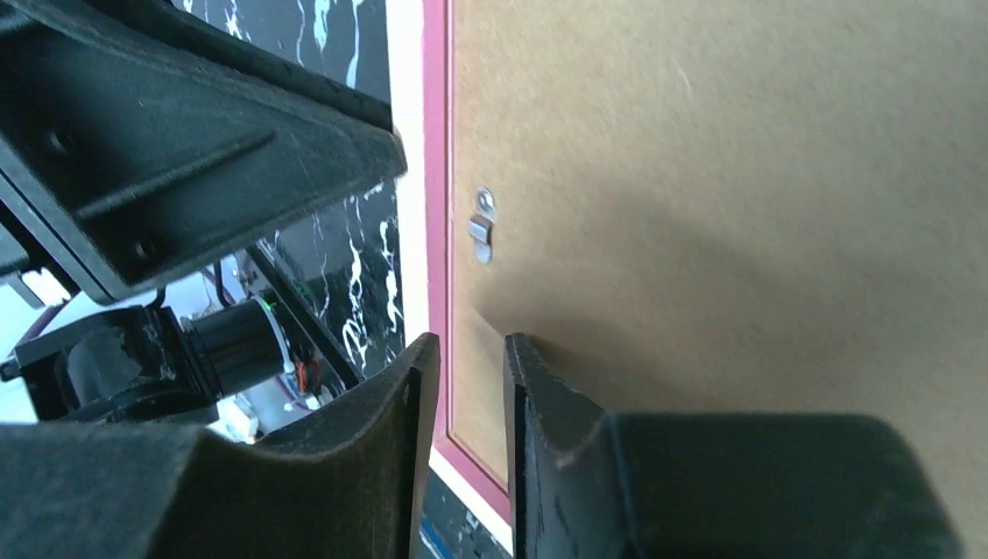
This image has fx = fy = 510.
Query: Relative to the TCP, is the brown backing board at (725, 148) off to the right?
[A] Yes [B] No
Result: A
